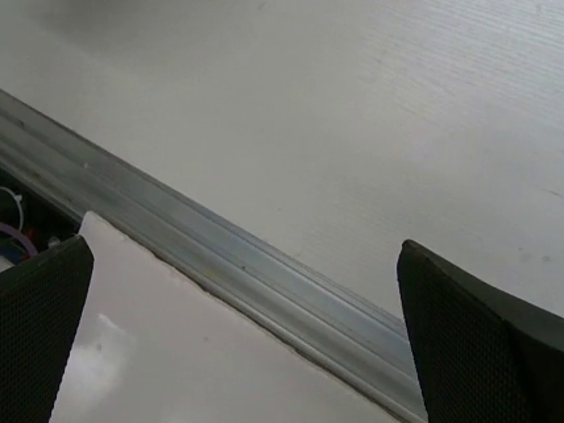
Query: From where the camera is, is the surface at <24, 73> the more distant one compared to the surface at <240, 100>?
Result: yep
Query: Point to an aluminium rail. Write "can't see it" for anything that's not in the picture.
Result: <198, 241>
